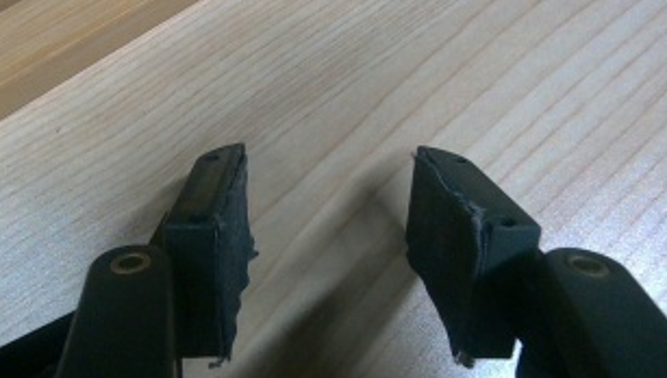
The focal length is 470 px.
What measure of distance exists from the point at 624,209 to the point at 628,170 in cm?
1.1

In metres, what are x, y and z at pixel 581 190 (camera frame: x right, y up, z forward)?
(0.060, 0.000, 0.122)

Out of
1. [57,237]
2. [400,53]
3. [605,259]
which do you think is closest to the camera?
[605,259]

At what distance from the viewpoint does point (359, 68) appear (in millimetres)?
127

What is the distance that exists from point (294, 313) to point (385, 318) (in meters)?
0.020

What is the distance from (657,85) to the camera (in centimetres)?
13.4

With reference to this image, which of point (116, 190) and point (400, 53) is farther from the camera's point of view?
point (400, 53)

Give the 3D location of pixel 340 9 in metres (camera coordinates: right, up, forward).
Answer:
(0.002, 0.051, 0.133)

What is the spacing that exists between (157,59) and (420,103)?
2.79 inches

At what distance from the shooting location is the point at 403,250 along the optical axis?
0.369 feet

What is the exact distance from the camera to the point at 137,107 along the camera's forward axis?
0.383 ft

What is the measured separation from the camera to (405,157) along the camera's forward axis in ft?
0.394

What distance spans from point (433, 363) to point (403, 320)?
0.011 metres

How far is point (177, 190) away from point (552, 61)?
0.106 m

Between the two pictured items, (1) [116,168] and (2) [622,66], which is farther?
(2) [622,66]

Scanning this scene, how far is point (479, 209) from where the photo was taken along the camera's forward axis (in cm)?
7.5

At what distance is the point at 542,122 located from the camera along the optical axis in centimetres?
12.7

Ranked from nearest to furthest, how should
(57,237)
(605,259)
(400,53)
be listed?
(605,259) → (57,237) → (400,53)

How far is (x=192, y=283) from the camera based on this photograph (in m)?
0.072

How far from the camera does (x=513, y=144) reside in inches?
4.89

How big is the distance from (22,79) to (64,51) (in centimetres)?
1.2

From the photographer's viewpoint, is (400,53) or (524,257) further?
(400,53)

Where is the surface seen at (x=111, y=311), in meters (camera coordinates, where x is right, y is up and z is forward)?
(-0.028, -0.016, 0.058)
